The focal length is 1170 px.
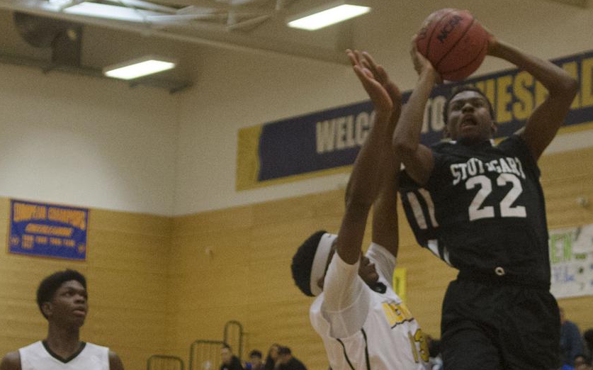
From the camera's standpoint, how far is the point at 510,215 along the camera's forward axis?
4.29m

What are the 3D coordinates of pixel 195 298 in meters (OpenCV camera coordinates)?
(-1.73, 1.93, 19.98)

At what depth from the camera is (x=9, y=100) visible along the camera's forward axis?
19.0 meters

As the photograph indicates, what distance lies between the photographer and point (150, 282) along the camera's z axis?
20453mm

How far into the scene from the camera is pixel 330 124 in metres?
17.7

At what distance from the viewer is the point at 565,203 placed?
1423 cm

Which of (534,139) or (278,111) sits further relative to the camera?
(278,111)

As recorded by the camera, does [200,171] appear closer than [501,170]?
No

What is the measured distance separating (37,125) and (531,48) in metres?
8.53

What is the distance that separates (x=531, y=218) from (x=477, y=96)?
540mm

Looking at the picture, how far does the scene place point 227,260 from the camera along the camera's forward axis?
19522 millimetres

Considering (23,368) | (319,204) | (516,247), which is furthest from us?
(319,204)

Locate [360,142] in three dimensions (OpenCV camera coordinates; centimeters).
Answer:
(94, -61, 1700)

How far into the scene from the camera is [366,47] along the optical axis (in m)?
17.3

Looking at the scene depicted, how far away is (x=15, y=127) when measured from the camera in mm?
18987

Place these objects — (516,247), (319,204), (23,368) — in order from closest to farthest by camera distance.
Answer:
1. (516,247)
2. (23,368)
3. (319,204)

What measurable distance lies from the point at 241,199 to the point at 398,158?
14.9 meters

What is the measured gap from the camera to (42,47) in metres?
19.0

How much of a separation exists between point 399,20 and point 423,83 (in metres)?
12.6

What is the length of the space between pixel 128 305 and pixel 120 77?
4041mm

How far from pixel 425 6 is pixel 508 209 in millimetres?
12312

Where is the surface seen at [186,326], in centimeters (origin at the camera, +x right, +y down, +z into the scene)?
(-188, 242, 2002)
